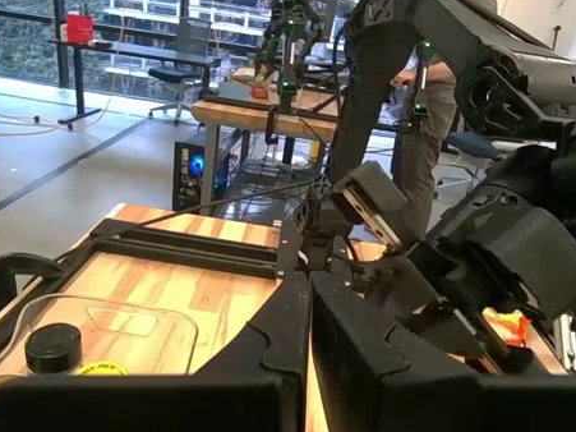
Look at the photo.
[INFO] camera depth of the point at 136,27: 406.2 cm
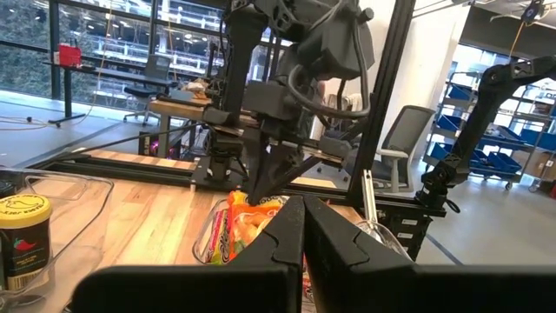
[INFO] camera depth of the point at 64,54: 345.7 cm
